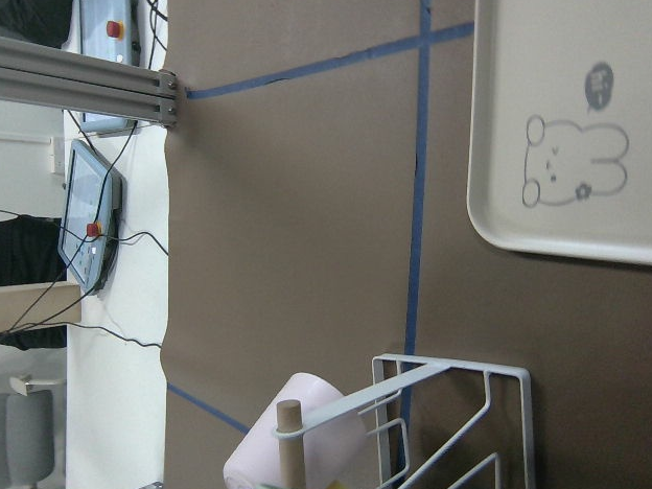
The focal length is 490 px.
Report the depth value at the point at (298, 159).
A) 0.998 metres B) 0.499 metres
B)
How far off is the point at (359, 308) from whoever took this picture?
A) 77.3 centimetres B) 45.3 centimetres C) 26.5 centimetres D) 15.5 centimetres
B)
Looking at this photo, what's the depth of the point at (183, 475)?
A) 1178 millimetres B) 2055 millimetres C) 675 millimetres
C)
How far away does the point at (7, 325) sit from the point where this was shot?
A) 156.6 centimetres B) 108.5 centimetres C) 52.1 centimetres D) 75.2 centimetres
B)
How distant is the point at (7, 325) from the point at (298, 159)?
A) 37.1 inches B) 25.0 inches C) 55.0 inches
A)
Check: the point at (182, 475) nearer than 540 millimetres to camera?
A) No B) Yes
A)
